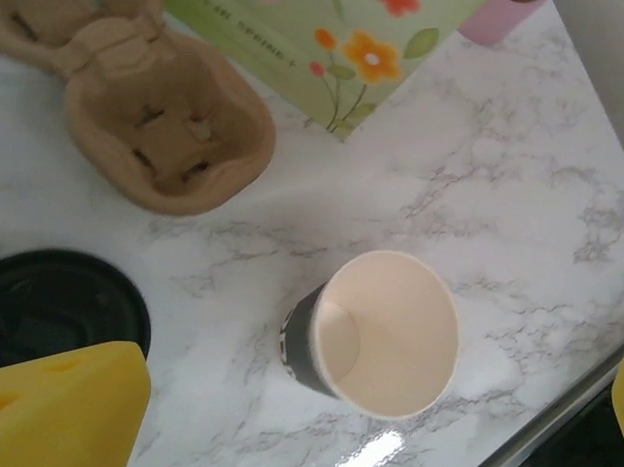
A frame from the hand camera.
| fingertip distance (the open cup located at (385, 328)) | 0.229 meters. |
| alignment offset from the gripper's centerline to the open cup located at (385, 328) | Right 0.001 meters, down 0.147 meters. |
